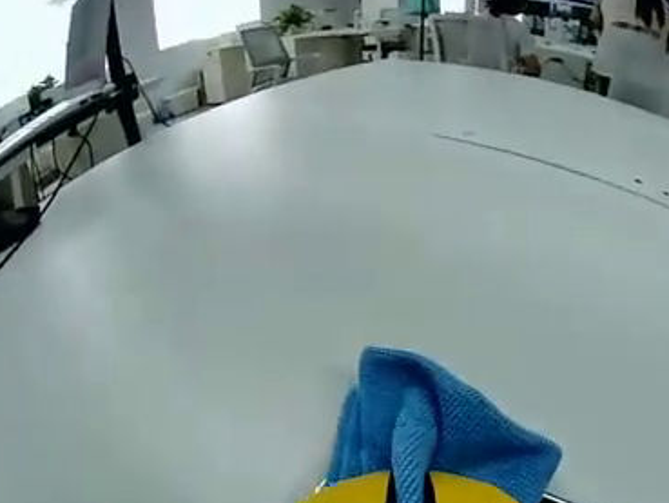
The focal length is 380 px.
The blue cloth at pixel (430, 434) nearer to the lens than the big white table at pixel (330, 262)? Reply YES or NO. YES
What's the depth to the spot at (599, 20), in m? 1.520m or so.
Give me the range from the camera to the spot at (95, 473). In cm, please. Estimated at 12.9cm.
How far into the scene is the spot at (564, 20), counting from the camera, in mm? The spot at (564, 20) sits about 3877mm away.
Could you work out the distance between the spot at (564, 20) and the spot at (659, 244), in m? They're about 5.688m apart.
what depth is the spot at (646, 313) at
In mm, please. It's 165mm away.
